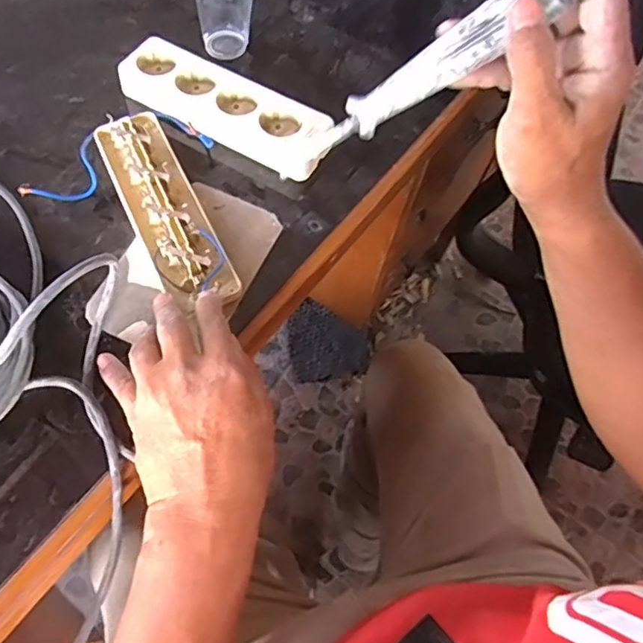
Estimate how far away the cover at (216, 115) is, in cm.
53.1
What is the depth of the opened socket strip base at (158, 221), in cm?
48.3
